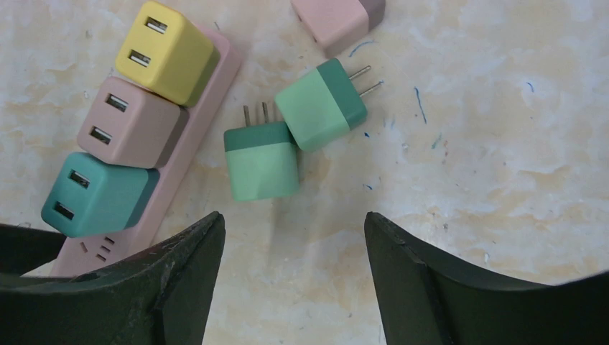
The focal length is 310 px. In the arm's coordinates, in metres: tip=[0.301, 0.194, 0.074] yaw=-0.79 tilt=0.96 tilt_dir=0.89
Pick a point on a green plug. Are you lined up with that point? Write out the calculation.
Green plug: pixel (320, 104)
Where the gripper would land, going straight down: (312, 212)
Error right in the image ≈ 0.008 m
Error up in the image ≈ 0.064 m
Image right, in the arm's axes = (cos(yaw), sin(yaw)) = (cos(-0.79), sin(-0.79)) = (0.704, -0.710)
Image up, in the arm's axes = (-sin(yaw), cos(yaw)) = (0.710, 0.704)
Move = error right × image right + error up × image up = 0.008 × (0.704, -0.710) + 0.064 × (0.710, 0.704) = (0.051, 0.039) m
Goal = tip + move = (0.301, 0.194) + (0.051, 0.039) = (0.352, 0.233) m
Length of the move = √(0.051² + 0.039²) = 0.064 m
Lined up (within 0.02 m)? 0.064 ≥ 0.02, so no
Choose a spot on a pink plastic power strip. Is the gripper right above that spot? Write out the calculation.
Pink plastic power strip: pixel (90, 253)
Where the gripper would land, going straight down: (312, 212)
Error right in the image ≈ -0.143 m
Error up in the image ≈ -0.027 m
Image right, in the arm's axes = (cos(yaw), sin(yaw)) = (cos(-0.79), sin(-0.79)) = (0.704, -0.710)
Image up, in the arm's axes = (-sin(yaw), cos(yaw)) = (0.710, 0.704)
Move = error right × image right + error up × image up = -0.143 × (0.704, -0.710) + (-0.027) × (0.710, 0.704) = (-0.120, 0.083) m
Goal = tip + move = (0.301, 0.194) + (-0.120, 0.083) = (0.181, 0.277) m
Length of the move = √((-0.120)² + 0.083²) = 0.146 m
Lined up (within 0.02 m)? 0.146 ≥ 0.02, so no
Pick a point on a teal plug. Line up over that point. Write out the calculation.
Teal plug: pixel (98, 198)
Where the gripper would land, going straight down: (312, 212)
Error right in the image ≈ -0.098 m
Error up in the image ≈ 0.009 m
Image right, in the arm's axes = (cos(yaw), sin(yaw)) = (cos(-0.79), sin(-0.79)) = (0.704, -0.710)
Image up, in the arm's axes = (-sin(yaw), cos(yaw)) = (0.710, 0.704)
Move = error right × image right + error up × image up = -0.098 × (0.704, -0.710) + 0.009 × (0.710, 0.704) = (-0.063, 0.076) m
Goal = tip + move = (0.301, 0.194) + (-0.063, 0.076) = (0.238, 0.270) m
Length of the move = √((-0.063)² + 0.076²) = 0.099 m
Lined up before the move (within 0.02 m)? 0.099 ≥ 0.02, so no
